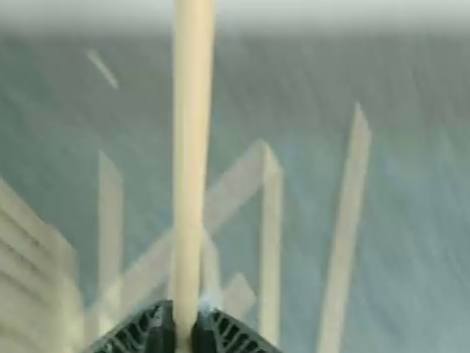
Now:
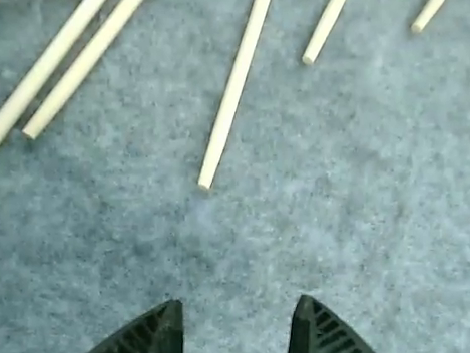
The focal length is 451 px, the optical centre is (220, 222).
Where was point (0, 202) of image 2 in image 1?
out of view
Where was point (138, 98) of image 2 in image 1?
out of view
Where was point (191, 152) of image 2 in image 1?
out of view
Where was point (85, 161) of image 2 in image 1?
out of view
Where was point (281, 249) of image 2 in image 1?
out of view
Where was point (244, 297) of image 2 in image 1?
out of view
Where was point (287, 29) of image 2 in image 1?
out of view
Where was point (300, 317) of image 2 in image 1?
on the gripper
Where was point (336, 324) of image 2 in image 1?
on the gripper
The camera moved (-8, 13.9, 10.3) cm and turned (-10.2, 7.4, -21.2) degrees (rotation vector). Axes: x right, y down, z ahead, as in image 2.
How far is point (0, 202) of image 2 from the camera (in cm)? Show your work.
In image 1: out of view, so can't triangulate
Depth ≈ 16.2 cm
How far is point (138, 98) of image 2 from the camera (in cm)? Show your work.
In image 1: out of view, so can't triangulate
Depth ≈ 18.2 cm
